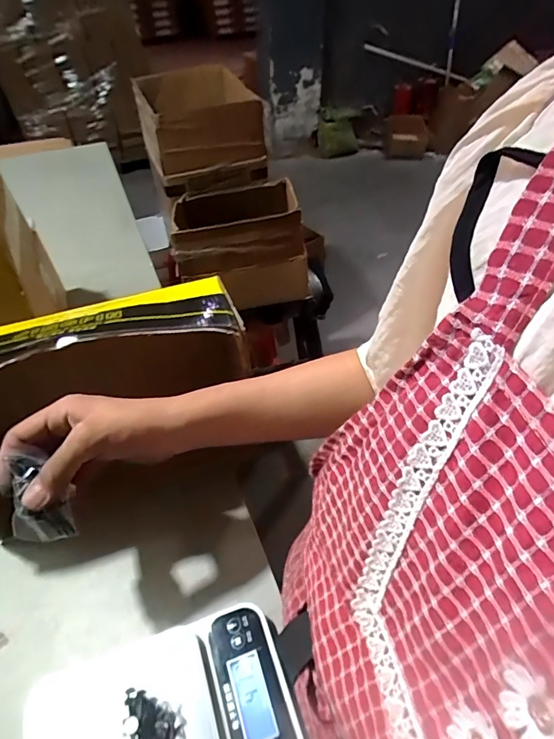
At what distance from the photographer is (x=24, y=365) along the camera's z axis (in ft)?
1.163

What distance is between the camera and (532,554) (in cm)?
15.9

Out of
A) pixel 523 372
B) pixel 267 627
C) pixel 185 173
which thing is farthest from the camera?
pixel 185 173

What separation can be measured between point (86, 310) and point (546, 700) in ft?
1.391

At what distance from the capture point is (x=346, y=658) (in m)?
0.240

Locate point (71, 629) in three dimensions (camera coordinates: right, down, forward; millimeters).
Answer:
(-199, 252, 427)

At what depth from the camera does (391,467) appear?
0.217 meters

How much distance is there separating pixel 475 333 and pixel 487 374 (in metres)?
0.018

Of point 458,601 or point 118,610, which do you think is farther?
point 118,610

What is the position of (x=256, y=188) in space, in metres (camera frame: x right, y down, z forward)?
(-0.053, -0.464, 1.132)

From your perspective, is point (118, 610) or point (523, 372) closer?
point (523, 372)

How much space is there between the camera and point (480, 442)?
184mm

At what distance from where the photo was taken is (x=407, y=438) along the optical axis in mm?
210

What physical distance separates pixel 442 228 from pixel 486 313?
0.266 feet

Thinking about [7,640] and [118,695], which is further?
[7,640]

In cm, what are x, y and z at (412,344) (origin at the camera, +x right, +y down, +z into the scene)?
(9.5, -1.7, 31.1)

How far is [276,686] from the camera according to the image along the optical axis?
0.366 metres

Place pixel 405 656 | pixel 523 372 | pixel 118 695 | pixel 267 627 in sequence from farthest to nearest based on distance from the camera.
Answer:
1. pixel 267 627
2. pixel 118 695
3. pixel 405 656
4. pixel 523 372

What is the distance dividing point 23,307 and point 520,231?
55.0 cm

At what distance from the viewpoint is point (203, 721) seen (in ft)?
1.138

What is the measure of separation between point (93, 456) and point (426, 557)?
247 millimetres

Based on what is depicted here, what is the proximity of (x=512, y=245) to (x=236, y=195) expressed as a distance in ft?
3.480

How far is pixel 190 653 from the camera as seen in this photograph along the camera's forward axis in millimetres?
382
